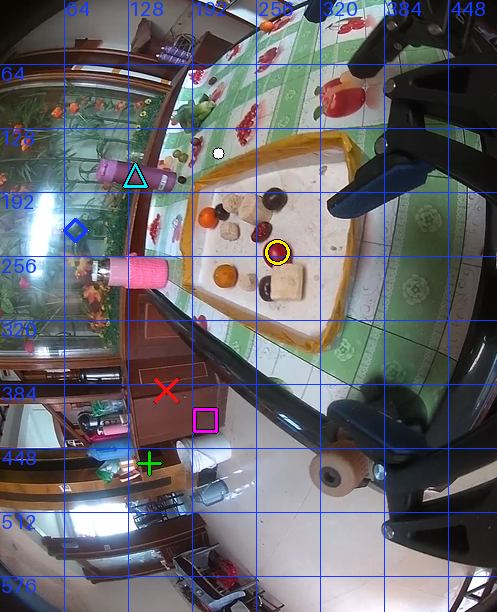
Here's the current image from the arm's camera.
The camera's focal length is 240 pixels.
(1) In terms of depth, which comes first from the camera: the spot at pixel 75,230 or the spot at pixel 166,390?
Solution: The spot at pixel 75,230, by the look of it.
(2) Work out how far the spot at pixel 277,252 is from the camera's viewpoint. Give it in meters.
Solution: Somewhere near 0.239 metres.
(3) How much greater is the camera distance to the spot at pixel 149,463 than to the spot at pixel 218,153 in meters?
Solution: The gap is 1.174 metres.
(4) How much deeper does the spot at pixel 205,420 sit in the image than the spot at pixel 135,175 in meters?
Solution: My estimate is 1.124 metres.
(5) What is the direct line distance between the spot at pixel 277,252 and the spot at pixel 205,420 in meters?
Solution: Straight line: 1.696 metres.
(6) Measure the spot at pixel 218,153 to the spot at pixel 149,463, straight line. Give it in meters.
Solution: ~2.117 metres
